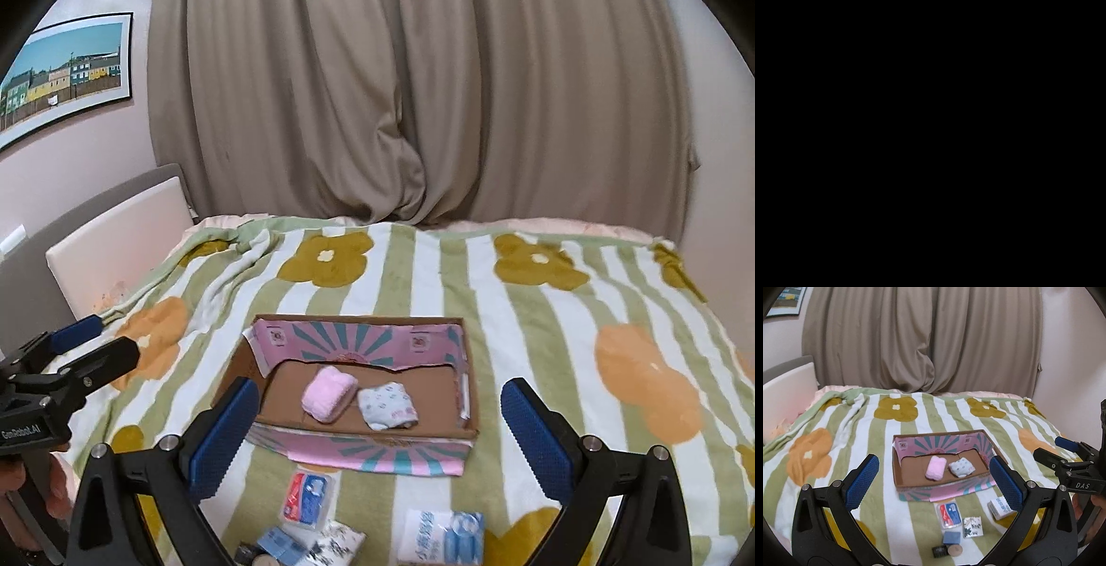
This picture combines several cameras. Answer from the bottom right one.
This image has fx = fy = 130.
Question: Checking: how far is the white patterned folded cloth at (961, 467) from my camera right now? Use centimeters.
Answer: It's roughly 39.1 cm from the lens.

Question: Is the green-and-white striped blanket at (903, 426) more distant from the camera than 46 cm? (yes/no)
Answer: Yes

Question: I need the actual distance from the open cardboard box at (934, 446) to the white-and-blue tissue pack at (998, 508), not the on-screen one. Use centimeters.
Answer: I'd say 29.1 cm.

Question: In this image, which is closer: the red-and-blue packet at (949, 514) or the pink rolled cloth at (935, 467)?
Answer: Should be the red-and-blue packet.

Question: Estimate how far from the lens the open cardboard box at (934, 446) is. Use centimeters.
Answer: Around 44.1 cm.

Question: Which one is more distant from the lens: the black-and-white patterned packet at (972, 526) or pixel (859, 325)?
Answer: Pixel (859, 325), I'd say.

